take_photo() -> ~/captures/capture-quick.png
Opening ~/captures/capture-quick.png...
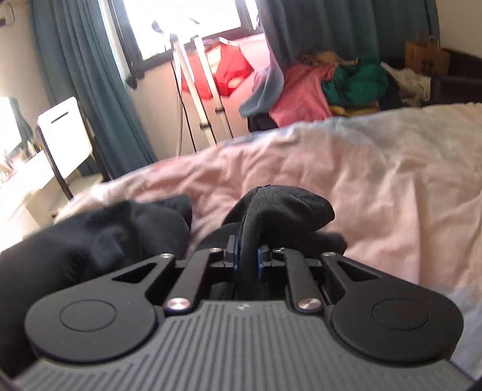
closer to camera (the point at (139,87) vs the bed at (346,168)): The bed at (346,168).
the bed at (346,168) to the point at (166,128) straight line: 140.6cm.
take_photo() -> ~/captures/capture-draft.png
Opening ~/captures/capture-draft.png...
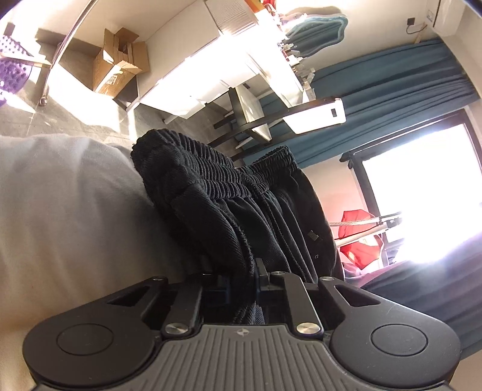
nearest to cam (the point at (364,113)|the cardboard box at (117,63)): The cardboard box at (117,63).
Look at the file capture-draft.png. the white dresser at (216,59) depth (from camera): 81.6cm.
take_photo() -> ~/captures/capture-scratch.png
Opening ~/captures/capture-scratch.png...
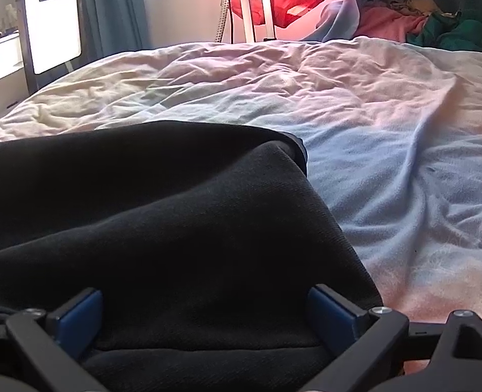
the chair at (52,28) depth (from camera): 121.8cm.
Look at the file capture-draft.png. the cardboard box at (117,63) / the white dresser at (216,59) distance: 44.0cm.
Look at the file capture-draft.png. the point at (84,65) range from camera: 75.0cm.
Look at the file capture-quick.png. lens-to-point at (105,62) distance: 123.0cm.
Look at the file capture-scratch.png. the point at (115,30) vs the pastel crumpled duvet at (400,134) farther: The point at (115,30).
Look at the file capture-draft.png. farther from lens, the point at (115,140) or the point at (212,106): The point at (212,106).
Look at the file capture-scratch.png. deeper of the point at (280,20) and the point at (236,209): The point at (280,20).
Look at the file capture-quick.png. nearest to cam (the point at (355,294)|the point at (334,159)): The point at (355,294).
